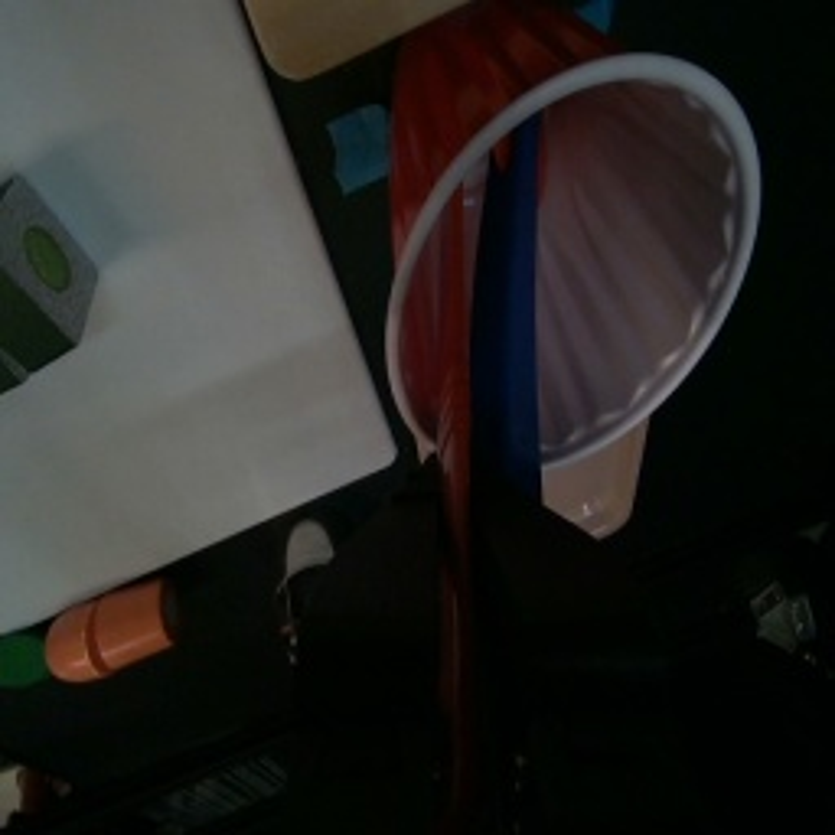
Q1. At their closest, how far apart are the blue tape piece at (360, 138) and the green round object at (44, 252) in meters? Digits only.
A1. 0.109

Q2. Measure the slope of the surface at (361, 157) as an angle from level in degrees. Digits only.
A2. 2

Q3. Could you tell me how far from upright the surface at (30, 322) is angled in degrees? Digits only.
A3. 89

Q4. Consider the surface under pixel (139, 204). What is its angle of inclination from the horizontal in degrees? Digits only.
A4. 1

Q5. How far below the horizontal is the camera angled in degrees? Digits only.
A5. 43

